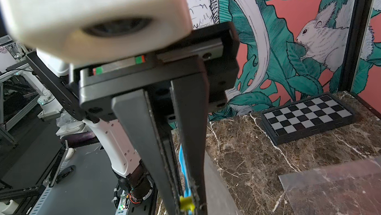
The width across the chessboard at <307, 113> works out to 12.3 centimetres.
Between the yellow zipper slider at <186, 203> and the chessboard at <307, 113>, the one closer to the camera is the yellow zipper slider.
